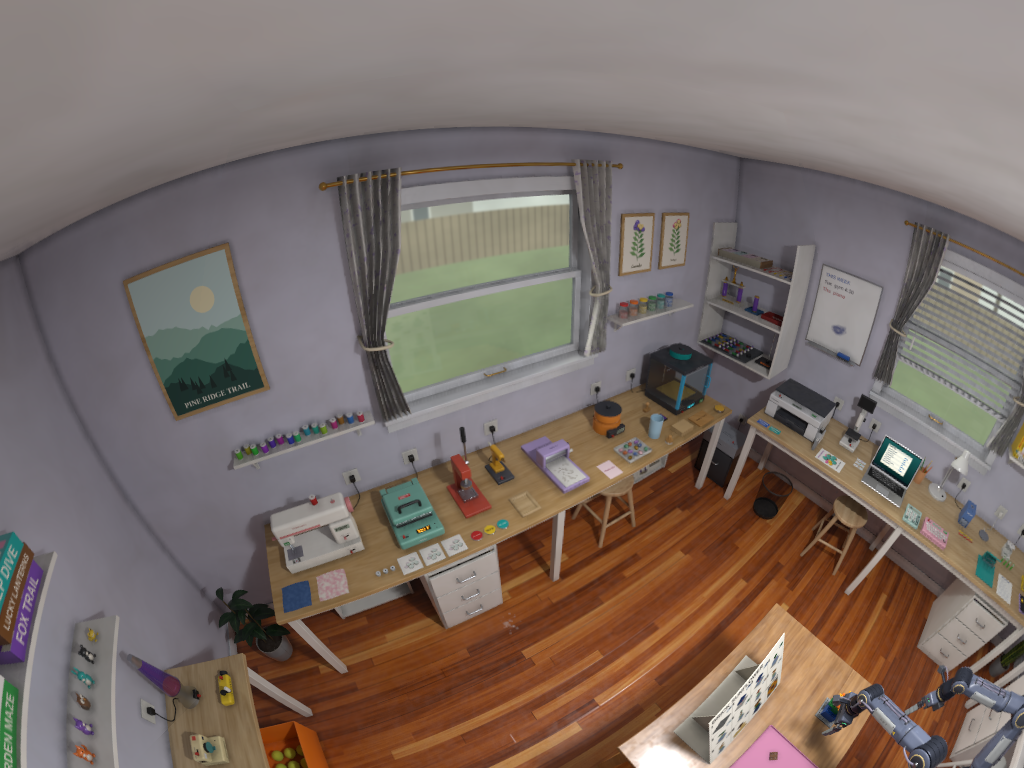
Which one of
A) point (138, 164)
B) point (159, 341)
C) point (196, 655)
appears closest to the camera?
point (138, 164)

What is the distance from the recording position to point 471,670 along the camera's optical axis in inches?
70.11

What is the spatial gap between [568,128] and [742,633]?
2.90 meters

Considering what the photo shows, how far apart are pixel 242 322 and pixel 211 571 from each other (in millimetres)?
1505

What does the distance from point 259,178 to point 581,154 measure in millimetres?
1467

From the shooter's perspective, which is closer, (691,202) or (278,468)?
(278,468)

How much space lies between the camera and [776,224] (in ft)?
7.56

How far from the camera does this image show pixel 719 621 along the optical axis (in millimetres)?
1889

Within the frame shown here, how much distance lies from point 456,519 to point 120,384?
167.1cm

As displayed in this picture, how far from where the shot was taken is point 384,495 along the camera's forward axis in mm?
1812

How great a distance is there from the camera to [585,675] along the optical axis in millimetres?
1727

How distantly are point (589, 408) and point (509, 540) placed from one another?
103.9 cm

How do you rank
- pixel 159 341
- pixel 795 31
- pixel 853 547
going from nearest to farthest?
pixel 795 31, pixel 159 341, pixel 853 547

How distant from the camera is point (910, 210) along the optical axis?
138.2 centimetres

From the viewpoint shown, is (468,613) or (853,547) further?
(853,547)

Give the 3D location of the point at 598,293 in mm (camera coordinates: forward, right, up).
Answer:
(2095, 466, 488)

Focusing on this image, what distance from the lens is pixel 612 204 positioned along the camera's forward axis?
198.4 cm

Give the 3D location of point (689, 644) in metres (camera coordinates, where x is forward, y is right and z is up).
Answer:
(1.800, 1.012, -1.485)

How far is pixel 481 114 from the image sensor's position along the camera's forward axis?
110.1cm

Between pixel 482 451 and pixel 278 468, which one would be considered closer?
pixel 278 468

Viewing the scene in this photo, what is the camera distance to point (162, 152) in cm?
53.1

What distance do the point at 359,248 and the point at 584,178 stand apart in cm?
109.4

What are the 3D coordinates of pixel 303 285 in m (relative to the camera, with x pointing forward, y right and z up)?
(1.411, -0.825, 0.390)
